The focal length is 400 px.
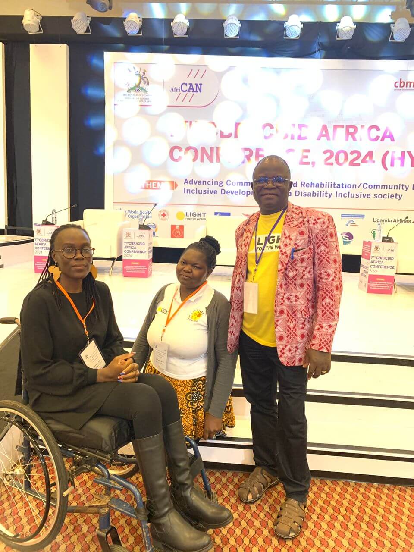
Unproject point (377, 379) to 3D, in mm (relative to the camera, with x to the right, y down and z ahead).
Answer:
(1037, 628, 2445)

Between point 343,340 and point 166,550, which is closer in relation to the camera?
point 166,550

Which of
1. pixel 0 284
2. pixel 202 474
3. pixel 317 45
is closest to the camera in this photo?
pixel 202 474

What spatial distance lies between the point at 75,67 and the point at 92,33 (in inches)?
22.7

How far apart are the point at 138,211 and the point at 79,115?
1.82m

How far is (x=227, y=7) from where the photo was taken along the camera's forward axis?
246 inches

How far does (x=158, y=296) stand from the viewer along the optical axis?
189cm

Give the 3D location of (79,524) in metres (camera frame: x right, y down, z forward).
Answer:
(-0.53, 1.04, 1.68)

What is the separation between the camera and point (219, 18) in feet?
20.5

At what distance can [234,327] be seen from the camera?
1732 millimetres

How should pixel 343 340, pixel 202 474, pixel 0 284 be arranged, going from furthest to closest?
pixel 0 284, pixel 343 340, pixel 202 474

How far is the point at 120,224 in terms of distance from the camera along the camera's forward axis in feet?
18.0

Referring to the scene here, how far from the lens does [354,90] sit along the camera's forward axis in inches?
234

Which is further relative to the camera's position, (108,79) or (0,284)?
(108,79)

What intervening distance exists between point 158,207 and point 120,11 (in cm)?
312

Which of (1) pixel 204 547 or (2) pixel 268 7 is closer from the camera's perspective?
(1) pixel 204 547

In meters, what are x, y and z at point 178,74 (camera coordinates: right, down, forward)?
(-0.43, -3.03, 6.05)

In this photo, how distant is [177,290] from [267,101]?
16.6ft

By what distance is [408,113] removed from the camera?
5.91 m

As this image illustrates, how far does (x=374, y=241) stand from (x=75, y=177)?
4.69 meters

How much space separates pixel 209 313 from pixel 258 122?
198 inches

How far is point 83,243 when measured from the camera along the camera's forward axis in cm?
155

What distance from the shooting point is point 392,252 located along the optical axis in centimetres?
463
